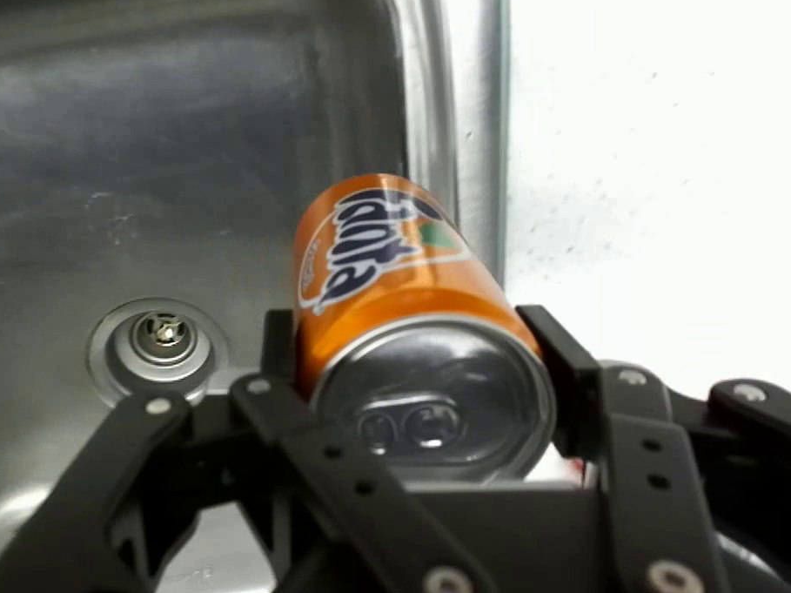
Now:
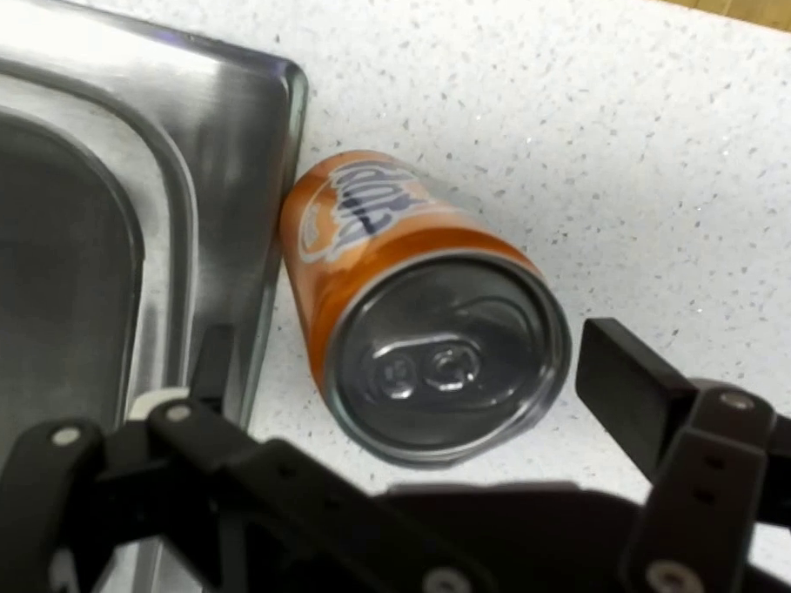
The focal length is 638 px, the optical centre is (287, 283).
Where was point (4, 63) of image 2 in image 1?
out of view
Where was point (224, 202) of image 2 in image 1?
out of view
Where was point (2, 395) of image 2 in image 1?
[255, 247]
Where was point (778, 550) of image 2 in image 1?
out of view
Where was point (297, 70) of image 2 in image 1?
out of view
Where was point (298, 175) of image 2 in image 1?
out of view
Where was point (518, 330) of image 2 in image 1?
moved
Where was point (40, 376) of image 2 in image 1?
[281, 220]
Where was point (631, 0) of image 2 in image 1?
out of view
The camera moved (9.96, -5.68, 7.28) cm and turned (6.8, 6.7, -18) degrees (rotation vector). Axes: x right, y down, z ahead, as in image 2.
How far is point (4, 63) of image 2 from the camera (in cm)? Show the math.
Same point in image 1: out of view, so can't triangulate
Depth ≈ 20.2 cm
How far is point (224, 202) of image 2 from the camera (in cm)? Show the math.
Same point in image 1: out of view, so can't triangulate
Depth ≈ 22.6 cm
